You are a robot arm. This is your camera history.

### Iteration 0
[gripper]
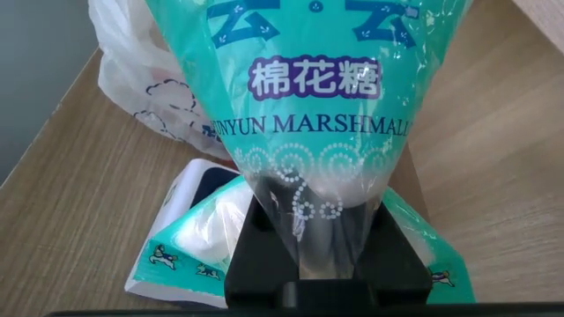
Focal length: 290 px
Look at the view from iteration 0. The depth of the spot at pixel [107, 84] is 0.255m.

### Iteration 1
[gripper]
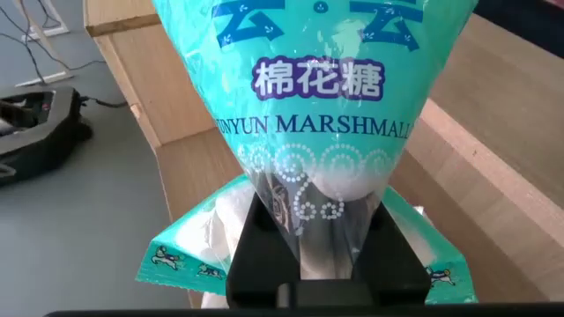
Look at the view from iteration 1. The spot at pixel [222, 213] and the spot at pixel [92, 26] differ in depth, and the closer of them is the spot at pixel [222, 213].
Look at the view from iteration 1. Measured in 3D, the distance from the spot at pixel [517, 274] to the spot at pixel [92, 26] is 0.739m.

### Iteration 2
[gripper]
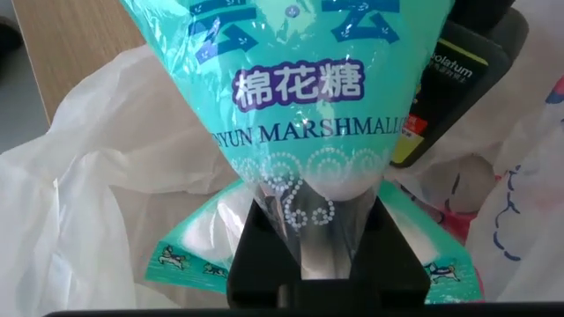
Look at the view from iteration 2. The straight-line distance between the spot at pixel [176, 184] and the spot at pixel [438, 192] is 0.165m.
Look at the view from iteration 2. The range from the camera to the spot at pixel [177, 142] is 0.191m.
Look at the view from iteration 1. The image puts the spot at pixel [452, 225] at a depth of 0.483m.
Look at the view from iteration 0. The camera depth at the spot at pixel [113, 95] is 0.258m.
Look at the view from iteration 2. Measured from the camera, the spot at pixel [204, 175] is 0.194m away.
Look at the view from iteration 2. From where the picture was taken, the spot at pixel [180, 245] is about 0.104m away.
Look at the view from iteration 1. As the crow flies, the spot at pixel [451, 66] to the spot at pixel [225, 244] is 0.320m.
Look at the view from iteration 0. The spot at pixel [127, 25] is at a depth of 0.223m.
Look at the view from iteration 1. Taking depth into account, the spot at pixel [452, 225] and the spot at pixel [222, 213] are 0.499m apart.
